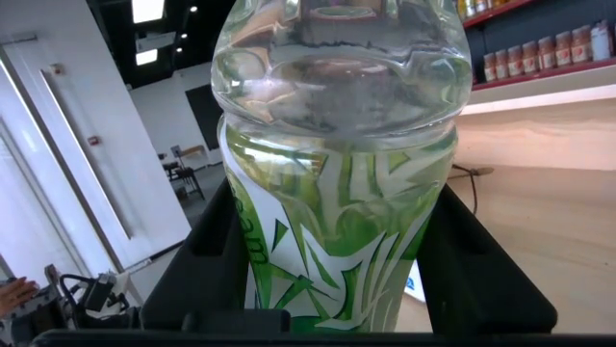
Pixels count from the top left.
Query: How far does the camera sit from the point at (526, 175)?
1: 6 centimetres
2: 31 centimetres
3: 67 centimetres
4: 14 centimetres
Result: 3
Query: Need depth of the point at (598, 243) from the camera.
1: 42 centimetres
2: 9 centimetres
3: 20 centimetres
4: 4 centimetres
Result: 1
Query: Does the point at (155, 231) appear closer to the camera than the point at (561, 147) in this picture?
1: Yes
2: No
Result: 2
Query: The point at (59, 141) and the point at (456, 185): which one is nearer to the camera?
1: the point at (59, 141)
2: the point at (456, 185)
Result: 2
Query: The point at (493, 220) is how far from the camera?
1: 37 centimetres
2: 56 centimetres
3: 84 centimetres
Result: 2
